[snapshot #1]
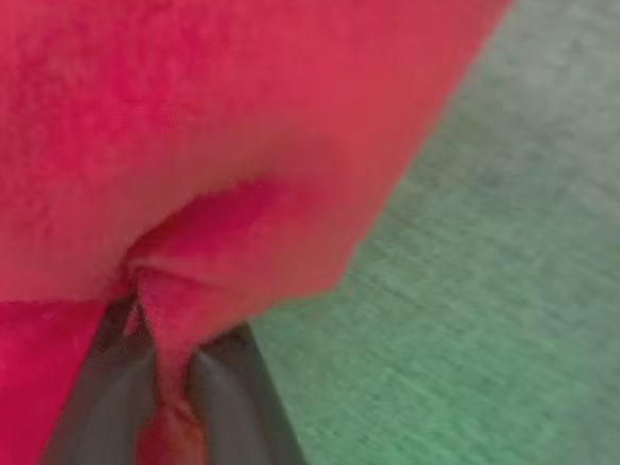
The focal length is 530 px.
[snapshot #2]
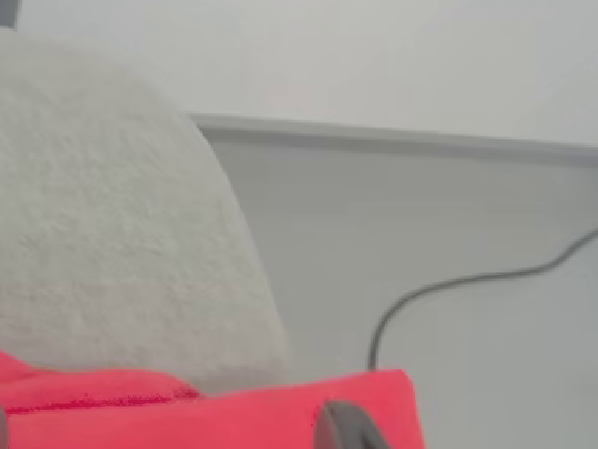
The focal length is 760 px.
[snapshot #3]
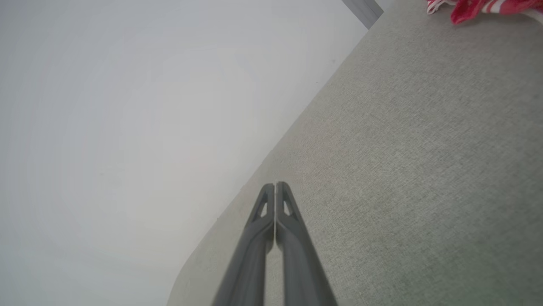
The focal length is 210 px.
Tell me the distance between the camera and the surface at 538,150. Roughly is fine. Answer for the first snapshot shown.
10 centimetres.
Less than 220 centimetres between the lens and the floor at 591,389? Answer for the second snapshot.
Yes.
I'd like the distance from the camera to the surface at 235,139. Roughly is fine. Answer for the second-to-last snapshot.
86 centimetres.
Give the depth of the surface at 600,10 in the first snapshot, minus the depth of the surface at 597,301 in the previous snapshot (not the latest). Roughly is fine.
-87 centimetres.
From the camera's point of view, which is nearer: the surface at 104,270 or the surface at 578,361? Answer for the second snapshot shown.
The surface at 104,270.
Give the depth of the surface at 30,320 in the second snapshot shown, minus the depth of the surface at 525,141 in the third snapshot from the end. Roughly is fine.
17 centimetres.
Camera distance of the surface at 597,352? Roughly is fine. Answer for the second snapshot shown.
91 centimetres.
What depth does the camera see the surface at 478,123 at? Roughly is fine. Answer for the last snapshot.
14 centimetres.
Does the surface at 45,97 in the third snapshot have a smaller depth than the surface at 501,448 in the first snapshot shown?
No.
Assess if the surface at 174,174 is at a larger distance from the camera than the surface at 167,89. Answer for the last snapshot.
Yes.
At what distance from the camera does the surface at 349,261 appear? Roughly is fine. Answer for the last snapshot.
17 centimetres.
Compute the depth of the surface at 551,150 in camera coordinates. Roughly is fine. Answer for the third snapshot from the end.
10 centimetres.
